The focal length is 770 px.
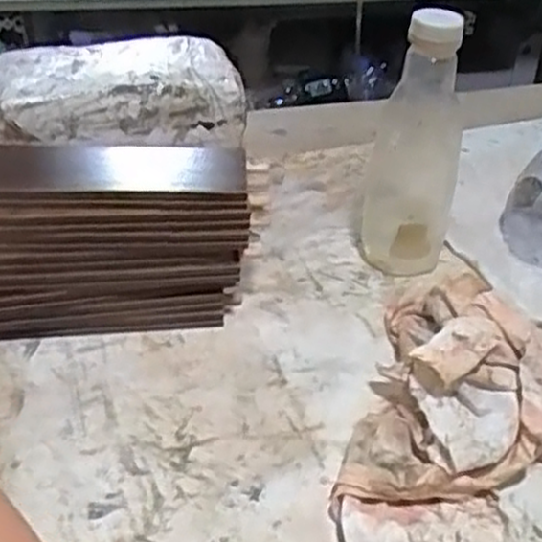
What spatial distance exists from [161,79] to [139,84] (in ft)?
0.075

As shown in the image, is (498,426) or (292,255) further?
(292,255)

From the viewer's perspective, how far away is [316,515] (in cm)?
48.7

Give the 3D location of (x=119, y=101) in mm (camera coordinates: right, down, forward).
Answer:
(-152, -171, 779)

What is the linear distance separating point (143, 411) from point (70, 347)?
0.090 m

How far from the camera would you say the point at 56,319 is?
60.3cm

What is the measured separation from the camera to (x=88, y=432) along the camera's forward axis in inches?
21.21

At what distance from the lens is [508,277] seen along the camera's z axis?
0.693 meters

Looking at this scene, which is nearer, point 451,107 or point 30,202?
point 30,202

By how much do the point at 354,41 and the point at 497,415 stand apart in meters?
1.553

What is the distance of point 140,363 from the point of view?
0.602 metres

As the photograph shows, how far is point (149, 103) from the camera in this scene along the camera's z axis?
78.7cm

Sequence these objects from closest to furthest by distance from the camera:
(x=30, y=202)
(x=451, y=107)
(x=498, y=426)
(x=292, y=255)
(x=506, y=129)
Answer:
(x=498, y=426)
(x=30, y=202)
(x=451, y=107)
(x=292, y=255)
(x=506, y=129)

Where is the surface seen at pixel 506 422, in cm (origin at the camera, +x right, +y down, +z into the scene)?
(15.4, 9.9, 49.9)

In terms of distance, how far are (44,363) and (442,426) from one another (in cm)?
29.4

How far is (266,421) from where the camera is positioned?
54.7 centimetres

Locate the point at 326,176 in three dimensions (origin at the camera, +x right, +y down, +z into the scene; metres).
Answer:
(0.060, -0.102, 0.822)

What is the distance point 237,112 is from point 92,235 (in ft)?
0.994

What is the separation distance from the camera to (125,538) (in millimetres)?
474

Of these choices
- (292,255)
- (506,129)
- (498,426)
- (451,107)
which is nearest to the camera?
(498,426)

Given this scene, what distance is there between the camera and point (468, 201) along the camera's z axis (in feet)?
2.695

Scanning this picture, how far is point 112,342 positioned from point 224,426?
0.405 ft

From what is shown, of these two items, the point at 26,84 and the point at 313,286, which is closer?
the point at 313,286
